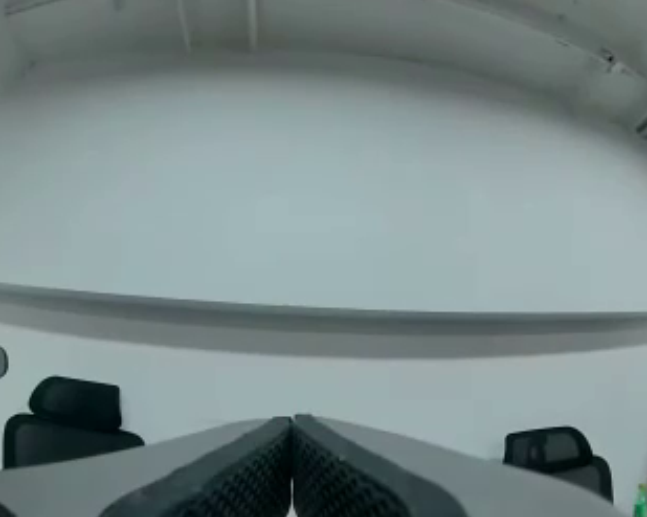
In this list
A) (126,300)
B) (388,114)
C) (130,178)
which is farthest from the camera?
(388,114)

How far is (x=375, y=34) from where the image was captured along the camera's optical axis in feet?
5.718

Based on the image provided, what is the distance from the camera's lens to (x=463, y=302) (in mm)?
1207

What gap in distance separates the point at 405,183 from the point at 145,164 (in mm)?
1202

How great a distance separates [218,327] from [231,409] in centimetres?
31.4

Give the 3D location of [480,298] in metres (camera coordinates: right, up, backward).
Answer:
(0.639, -0.159, -1.226)

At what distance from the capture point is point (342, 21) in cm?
166.6

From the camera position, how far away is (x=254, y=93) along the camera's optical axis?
1567 mm

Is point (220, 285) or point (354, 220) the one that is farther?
point (354, 220)

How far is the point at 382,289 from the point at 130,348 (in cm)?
100.3

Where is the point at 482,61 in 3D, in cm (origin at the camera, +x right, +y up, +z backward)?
(110.8, 133.1, -186.5)

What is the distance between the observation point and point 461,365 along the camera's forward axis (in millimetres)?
1222

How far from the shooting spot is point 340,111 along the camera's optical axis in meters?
1.571

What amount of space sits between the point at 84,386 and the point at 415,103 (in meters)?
2.101

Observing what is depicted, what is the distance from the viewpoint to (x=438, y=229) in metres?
1.337

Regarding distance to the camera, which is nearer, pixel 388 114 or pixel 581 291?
pixel 581 291

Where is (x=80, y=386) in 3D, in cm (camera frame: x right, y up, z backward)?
(-88.7, -47.8, -92.1)

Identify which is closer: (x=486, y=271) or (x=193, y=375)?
(x=193, y=375)

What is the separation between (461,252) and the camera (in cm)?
130.5

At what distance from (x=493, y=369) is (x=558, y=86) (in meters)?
2.169

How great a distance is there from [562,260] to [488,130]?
0.833m

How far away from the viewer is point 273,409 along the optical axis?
1066 millimetres

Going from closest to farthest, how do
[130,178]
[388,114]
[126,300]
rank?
[126,300] → [130,178] → [388,114]
